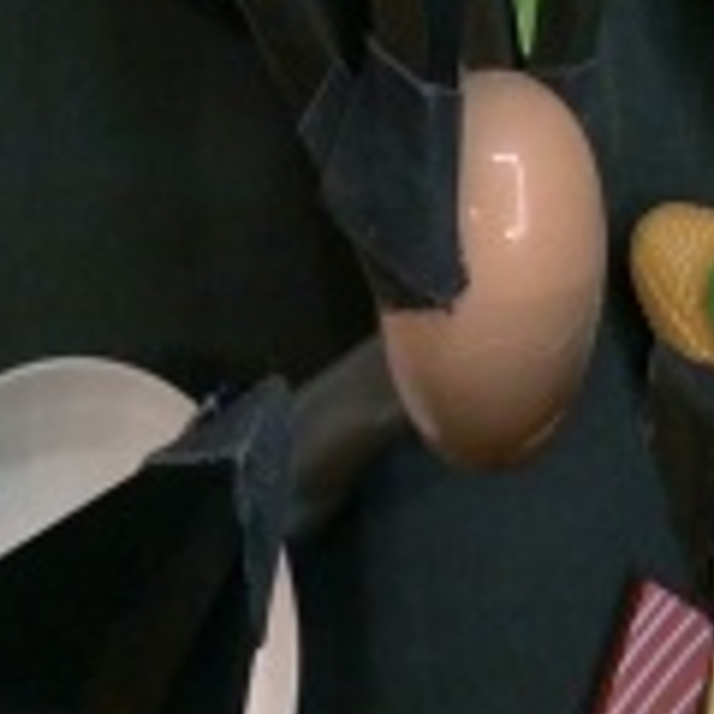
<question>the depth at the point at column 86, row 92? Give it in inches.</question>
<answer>About 11.7 inches.</answer>
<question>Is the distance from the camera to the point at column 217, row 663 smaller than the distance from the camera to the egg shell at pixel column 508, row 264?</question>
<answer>Yep.</answer>
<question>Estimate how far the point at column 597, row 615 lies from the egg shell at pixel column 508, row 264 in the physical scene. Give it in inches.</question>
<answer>About 6.5 inches.</answer>
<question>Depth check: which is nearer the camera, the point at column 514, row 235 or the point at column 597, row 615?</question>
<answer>The point at column 514, row 235.</answer>
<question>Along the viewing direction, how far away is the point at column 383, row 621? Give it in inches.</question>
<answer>About 11.2 inches.</answer>
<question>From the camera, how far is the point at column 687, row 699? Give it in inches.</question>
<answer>About 11.0 inches.</answer>
